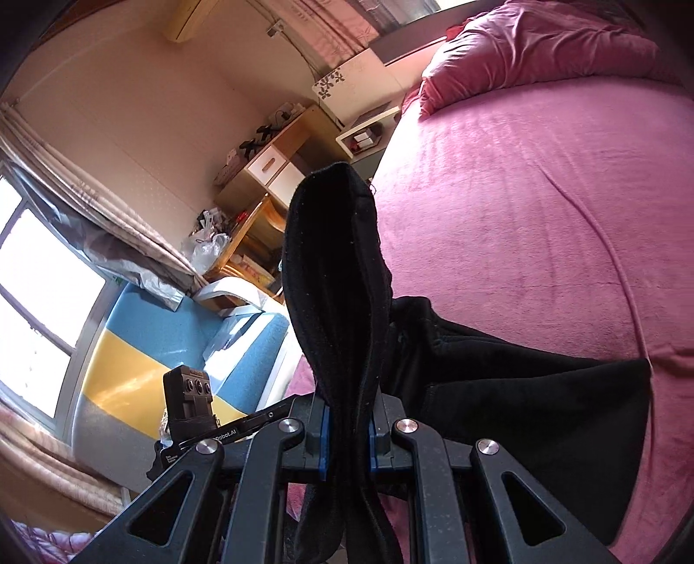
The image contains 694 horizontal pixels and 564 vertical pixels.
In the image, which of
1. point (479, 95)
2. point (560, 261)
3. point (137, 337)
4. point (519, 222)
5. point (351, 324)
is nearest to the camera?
point (351, 324)

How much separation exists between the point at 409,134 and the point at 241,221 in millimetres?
942

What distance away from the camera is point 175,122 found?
134.3cm

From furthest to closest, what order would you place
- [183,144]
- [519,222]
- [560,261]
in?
[183,144] → [519,222] → [560,261]

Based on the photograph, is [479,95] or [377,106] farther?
[377,106]

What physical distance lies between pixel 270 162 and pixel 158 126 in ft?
3.302

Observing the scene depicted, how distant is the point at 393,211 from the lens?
0.568 meters

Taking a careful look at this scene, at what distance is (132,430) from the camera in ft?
2.764

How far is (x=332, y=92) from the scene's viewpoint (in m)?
1.431

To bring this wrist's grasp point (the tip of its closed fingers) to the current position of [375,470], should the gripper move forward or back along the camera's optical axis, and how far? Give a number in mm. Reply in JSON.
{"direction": "back", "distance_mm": 64}

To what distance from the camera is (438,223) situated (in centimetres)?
44.4

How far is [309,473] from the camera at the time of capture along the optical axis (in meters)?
0.065

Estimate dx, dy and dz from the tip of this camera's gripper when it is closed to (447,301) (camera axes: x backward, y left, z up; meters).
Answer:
(-0.220, -0.143, 0.039)

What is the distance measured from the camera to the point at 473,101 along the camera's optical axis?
640mm

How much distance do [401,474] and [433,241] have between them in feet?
1.376

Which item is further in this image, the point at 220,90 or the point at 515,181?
the point at 220,90

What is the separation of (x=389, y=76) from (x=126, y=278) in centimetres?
189.9

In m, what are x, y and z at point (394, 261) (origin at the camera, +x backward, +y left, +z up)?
(-0.474, -0.092, 0.076)

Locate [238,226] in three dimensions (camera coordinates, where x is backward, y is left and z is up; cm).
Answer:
(-127.1, 54.4, 40.0)

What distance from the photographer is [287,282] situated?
0.313 feet

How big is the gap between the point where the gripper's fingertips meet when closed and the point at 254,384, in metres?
0.785

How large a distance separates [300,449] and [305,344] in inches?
1.45

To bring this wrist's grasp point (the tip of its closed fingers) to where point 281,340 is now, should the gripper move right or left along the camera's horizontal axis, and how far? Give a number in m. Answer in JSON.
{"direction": "left", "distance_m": 0.216}

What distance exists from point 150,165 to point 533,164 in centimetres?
197.8

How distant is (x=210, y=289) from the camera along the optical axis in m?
1.074

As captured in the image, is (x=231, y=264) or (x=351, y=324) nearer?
(x=351, y=324)

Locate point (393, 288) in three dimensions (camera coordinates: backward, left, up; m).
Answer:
(-0.439, -0.083, 0.025)
